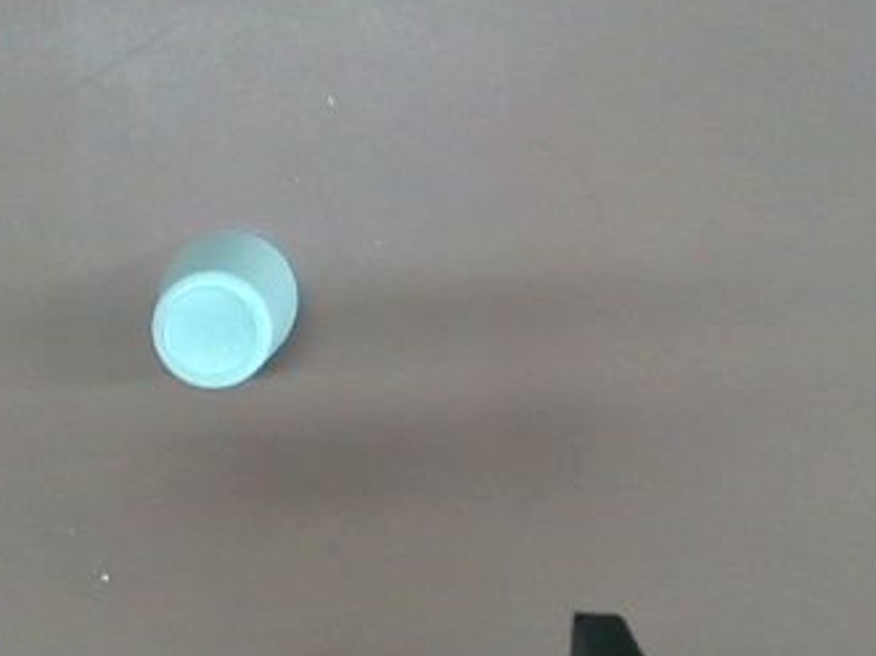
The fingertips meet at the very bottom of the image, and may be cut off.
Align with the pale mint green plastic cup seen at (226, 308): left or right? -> Left.
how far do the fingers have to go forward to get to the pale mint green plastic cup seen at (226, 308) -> 0.318 m.
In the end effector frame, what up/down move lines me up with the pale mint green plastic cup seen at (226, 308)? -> Up by 0.003 m.
